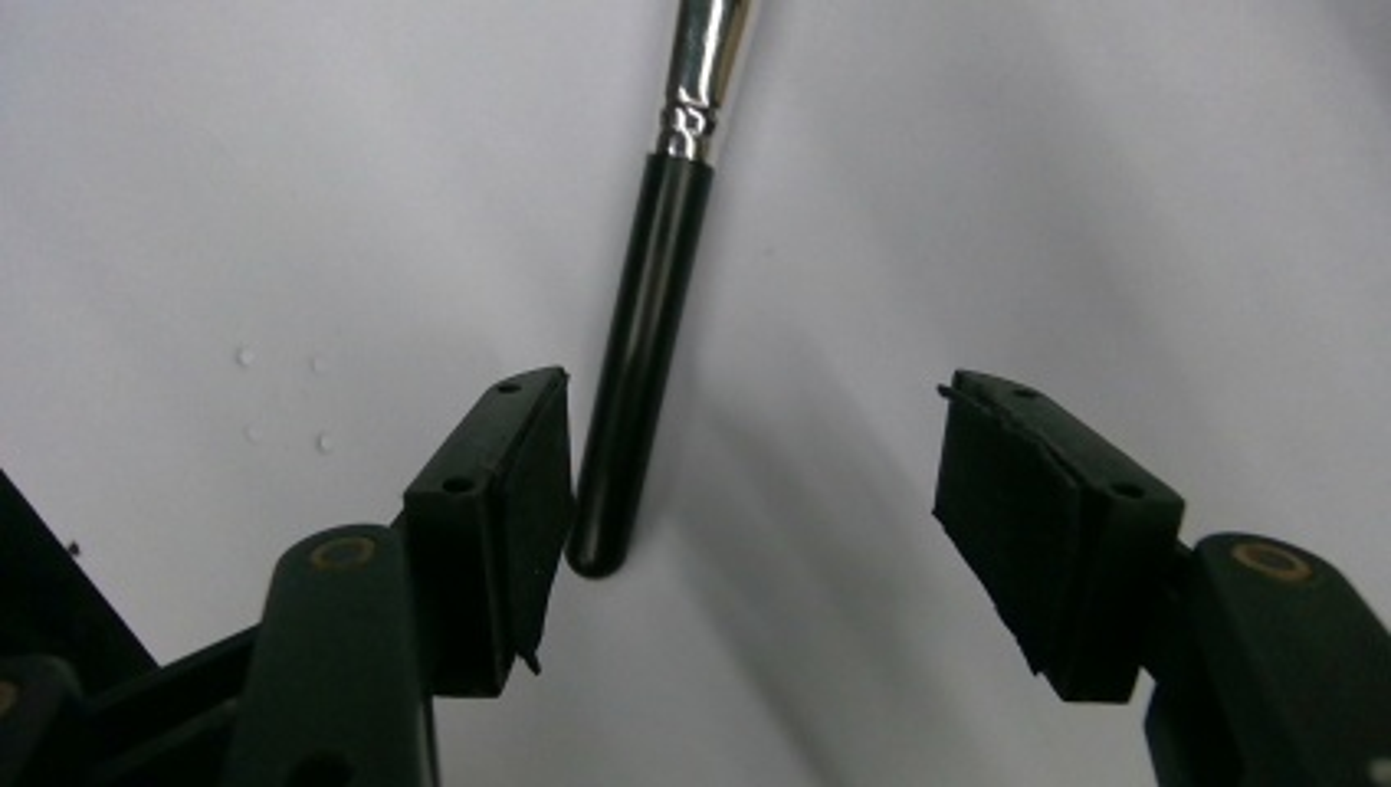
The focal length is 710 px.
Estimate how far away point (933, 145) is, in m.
0.126
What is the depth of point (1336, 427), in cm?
12.7
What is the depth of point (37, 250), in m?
0.136
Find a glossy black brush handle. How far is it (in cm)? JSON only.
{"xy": [677, 178], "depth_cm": 11.9}
